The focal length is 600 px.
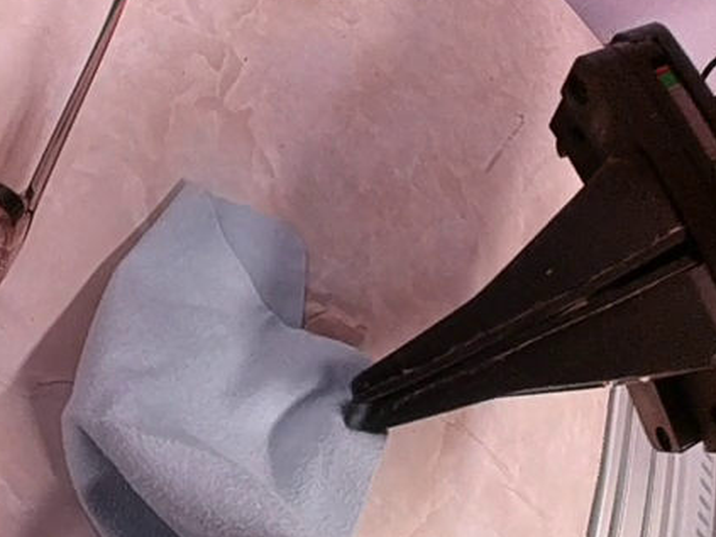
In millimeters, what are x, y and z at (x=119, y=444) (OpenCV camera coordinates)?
(-47, 35, 108)

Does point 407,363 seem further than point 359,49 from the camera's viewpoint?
No

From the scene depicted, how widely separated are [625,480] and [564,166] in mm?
169

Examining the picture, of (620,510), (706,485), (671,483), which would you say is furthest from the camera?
(706,485)

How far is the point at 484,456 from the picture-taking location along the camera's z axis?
19.4 cm

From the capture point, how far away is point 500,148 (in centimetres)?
27.8

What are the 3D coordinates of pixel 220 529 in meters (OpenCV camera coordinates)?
(-0.022, 0.043, 0.090)

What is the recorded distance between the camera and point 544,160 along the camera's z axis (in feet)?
1.00

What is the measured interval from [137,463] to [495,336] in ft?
0.24

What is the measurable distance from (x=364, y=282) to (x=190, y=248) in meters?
0.06

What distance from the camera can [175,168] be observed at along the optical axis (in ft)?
0.53

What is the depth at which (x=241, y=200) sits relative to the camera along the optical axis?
171mm

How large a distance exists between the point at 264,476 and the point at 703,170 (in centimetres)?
11.4

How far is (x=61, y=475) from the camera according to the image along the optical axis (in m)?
0.11

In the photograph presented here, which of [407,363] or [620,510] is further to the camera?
[620,510]

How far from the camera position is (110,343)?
12.4 centimetres

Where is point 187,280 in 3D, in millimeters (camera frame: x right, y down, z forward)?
(-42, 3, 143)

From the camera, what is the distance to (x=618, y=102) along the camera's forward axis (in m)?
0.11

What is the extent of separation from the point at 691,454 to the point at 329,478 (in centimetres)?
26.8

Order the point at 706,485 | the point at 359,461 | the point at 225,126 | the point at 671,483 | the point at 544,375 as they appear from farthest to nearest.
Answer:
the point at 706,485 → the point at 671,483 → the point at 225,126 → the point at 359,461 → the point at 544,375

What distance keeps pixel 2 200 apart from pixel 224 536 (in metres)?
0.07

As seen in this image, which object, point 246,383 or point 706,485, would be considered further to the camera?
point 706,485

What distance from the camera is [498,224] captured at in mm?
251
